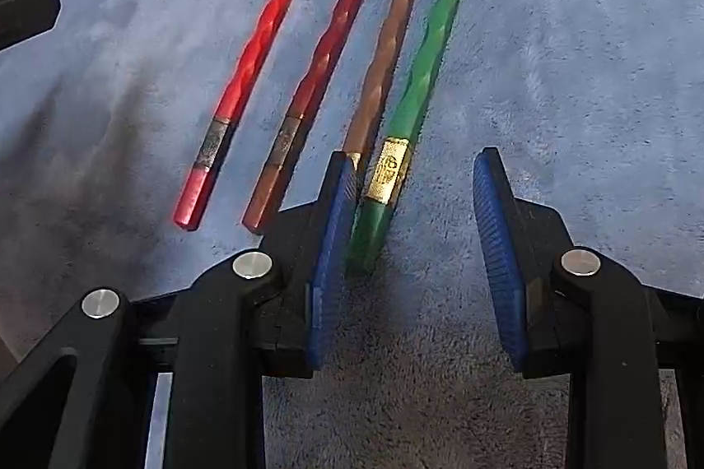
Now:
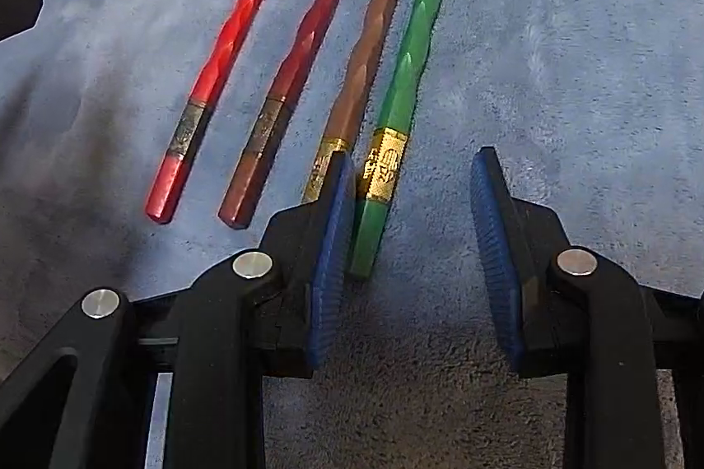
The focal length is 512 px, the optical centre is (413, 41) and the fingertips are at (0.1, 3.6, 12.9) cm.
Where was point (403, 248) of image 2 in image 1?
[410, 251]
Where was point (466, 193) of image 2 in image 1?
[468, 200]
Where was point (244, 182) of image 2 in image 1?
[266, 192]
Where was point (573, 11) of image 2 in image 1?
[569, 31]
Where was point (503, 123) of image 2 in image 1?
[502, 137]
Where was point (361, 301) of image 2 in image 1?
[368, 300]
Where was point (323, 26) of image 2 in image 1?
[337, 48]
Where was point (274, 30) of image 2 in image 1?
[292, 51]
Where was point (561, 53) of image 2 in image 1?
[557, 71]
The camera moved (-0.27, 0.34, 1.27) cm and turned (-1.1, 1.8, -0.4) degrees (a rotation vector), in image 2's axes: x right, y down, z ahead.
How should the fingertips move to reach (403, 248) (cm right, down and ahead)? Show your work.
Match in image 1: (410, 251)
Lens distortion: small
With the camera's turn undone = (410, 251) rotated by (1.1, -1.8, 0.4) degrees = (393, 240)
Parallax in x = 393 - 403 = -10 px
Pixels from centre = 393 - 413 = -20 px
Depth = (focal length × move right - pixels from centre × move ahead) / parallax = (512 × (-0.27) - (-20) × 1.27) / (-10) = (-138.24 - (-25.4)) / (-10) = -112.84 / (-10) = 11.3 cm
Right of the camera ≈ -0.2 cm
Down from the camera ≈ 4.9 cm
From the fingertips = (right, down, depth) - fingertips = (-0.2, 4.9, 11.3) - (0.1, 3.6, 12.9) = (-0.3, 1.3, -1.6) cm
Between the fingers? yes
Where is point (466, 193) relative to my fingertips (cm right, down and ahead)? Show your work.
Match in image 1: (468, 200)
Lens distortion: small
With the camera's turn undone = (468, 200) rotated by (1.1, -1.8, 0.4) degrees = (450, 189)
Parallax in x = 450 - 466 = -16 px
Pixels from centre = 450 - 413 = 37 px
Depth = (focal length × move right - pixels from centre × move ahead) / parallax = (512 × (-0.27) - 37 × 1.27) / (-16) = (-138.24 - 46.99) / (-16) = -185.23 / (-16) = 11.6 cm
Right of the camera ≈ 1.3 cm
Down from the camera ≈ 3.6 cm
From the fingertips = (right, down, depth) - fingertips = (1.3, 3.6, 11.6) - (0.1, 3.6, 12.9) = (1.2, 0.0, -1.3) cm
Between the fingers? yes
